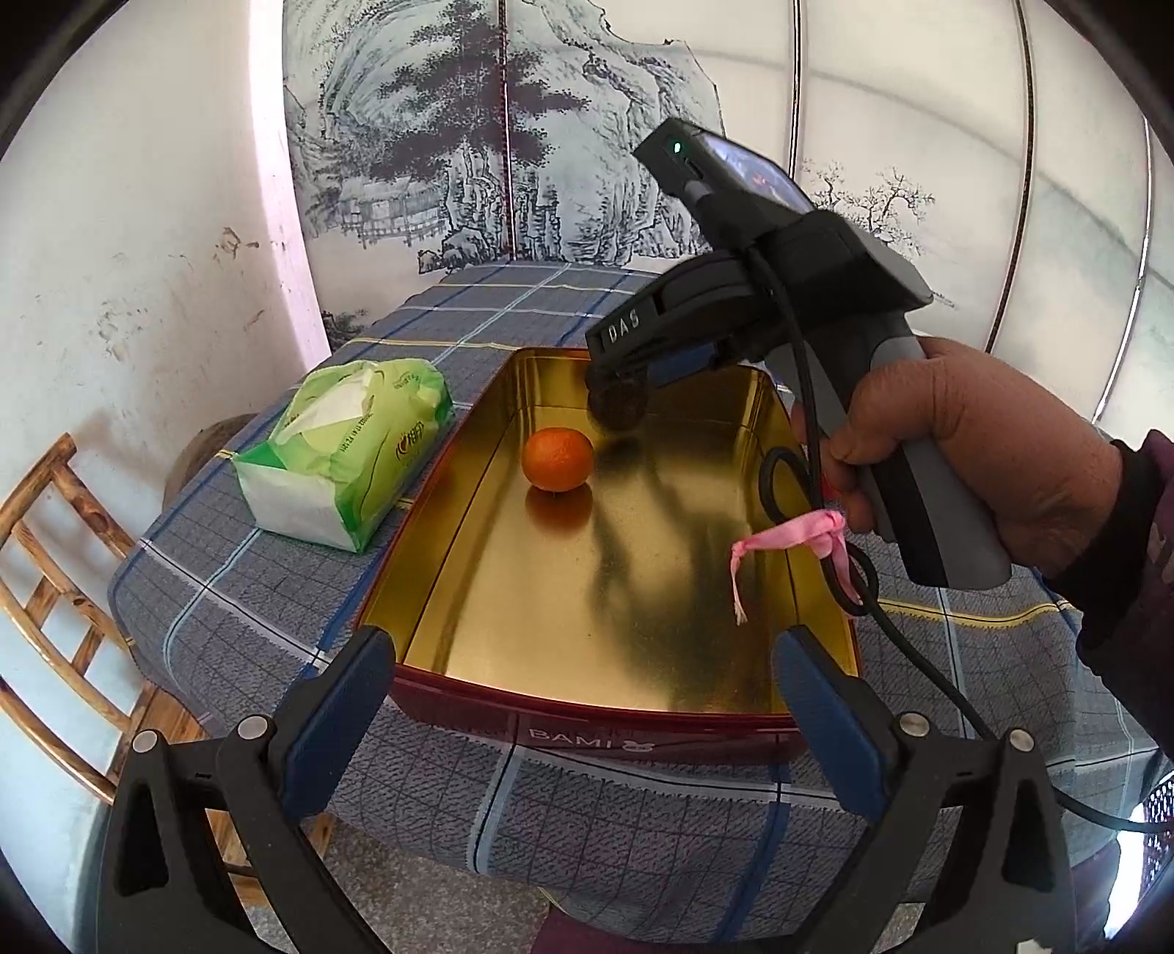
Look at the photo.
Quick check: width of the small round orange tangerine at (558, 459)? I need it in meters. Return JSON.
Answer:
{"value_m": 0.039}
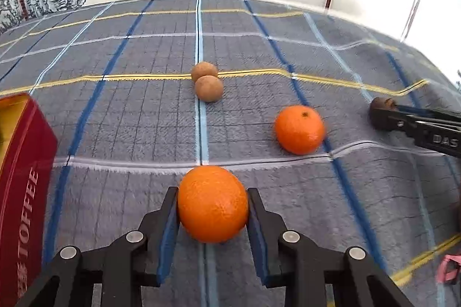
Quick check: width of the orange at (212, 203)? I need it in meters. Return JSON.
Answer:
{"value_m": 0.034}
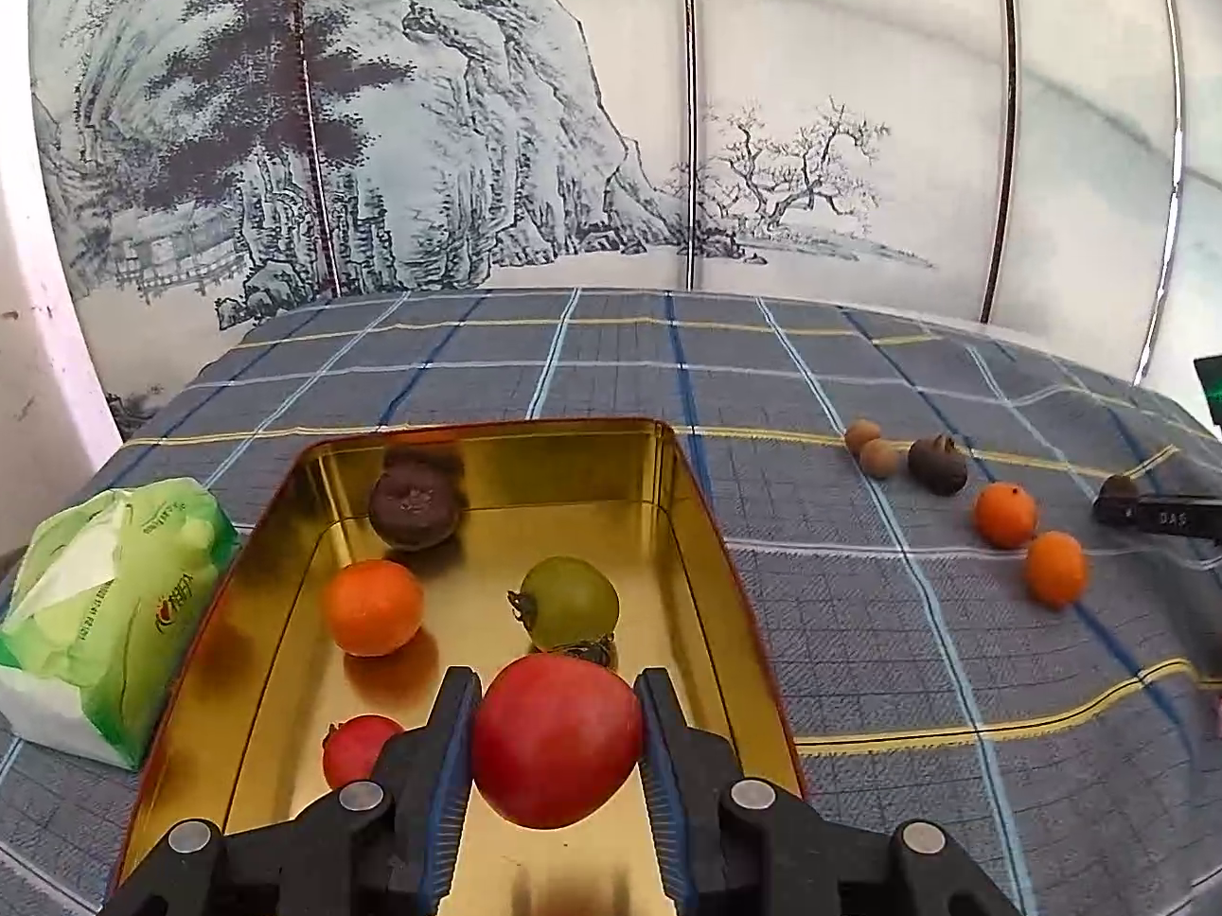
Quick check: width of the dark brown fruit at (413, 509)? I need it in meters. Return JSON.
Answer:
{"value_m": 0.043}
